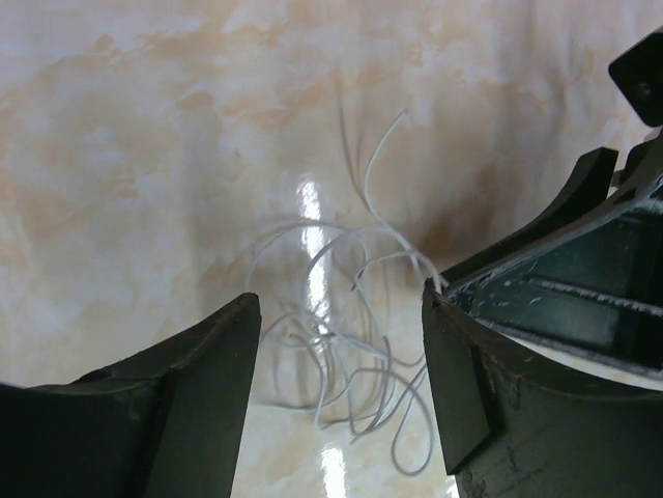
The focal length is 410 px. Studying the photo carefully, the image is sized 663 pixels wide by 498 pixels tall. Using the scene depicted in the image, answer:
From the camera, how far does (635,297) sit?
6.04 inches

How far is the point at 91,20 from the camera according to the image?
0.143 meters

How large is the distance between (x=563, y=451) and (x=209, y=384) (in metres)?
0.070

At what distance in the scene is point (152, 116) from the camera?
0.155 meters

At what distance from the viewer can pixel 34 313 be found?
0.478ft

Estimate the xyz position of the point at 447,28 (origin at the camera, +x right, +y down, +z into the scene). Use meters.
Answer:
(0.057, -0.115, 0.208)

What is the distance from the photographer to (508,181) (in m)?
0.239

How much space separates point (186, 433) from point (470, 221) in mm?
192

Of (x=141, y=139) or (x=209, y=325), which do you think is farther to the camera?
(x=141, y=139)

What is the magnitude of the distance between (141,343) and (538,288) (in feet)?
0.526

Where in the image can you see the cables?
[347, 375]

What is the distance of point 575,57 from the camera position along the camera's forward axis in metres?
0.252

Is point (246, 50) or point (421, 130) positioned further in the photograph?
point (421, 130)

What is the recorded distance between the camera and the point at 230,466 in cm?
11.0

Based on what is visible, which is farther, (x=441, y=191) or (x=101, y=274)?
(x=441, y=191)

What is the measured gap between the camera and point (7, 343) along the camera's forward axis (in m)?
0.143

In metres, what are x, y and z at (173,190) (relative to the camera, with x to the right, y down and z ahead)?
(-0.065, -0.024, 0.161)
